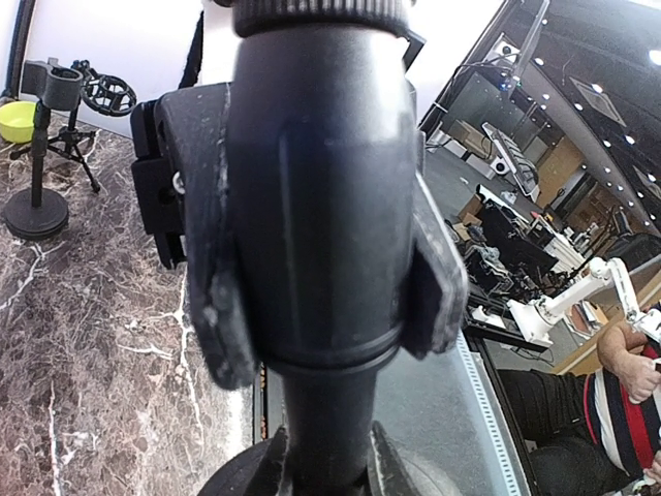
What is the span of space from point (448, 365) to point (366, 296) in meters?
0.70

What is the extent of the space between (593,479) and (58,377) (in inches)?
41.32

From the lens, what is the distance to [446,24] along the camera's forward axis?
0.65m

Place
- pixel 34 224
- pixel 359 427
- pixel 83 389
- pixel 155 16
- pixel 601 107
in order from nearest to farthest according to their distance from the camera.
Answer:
pixel 359 427
pixel 83 389
pixel 34 224
pixel 155 16
pixel 601 107

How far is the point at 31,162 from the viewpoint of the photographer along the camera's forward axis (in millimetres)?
480

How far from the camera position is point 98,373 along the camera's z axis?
331 millimetres

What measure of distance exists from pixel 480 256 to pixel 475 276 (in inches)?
7.38

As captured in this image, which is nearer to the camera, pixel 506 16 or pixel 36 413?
pixel 36 413

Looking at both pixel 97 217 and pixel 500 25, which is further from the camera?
pixel 500 25

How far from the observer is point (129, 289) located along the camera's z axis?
1.428 ft

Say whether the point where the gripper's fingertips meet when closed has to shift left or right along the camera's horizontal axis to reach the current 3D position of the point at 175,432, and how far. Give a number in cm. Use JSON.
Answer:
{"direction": "left", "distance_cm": 16.4}

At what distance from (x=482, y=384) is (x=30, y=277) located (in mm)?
826

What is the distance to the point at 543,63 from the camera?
367.4cm

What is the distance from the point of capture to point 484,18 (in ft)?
2.08

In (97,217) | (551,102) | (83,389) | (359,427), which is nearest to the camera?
(359,427)

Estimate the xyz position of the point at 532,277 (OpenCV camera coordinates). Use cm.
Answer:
(222.1, 29.4, 328.8)

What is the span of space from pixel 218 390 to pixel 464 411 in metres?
0.45

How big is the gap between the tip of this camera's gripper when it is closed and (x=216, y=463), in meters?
0.32

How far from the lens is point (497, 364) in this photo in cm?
76.9

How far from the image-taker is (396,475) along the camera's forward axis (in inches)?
2.45

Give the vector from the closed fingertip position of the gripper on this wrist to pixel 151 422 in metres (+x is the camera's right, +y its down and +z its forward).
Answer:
(-0.189, 0.135, 0.234)

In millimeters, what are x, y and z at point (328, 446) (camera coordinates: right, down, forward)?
(1, 40, 64)

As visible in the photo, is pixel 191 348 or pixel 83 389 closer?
pixel 83 389

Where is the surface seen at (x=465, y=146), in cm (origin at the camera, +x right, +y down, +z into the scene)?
(36.6, -26.3, 83.0)

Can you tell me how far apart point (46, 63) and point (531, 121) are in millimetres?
5105

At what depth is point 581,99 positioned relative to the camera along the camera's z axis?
3.54 metres

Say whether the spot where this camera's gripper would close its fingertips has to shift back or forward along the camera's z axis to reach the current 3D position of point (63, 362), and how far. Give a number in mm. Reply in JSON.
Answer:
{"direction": "forward", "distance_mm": 221}
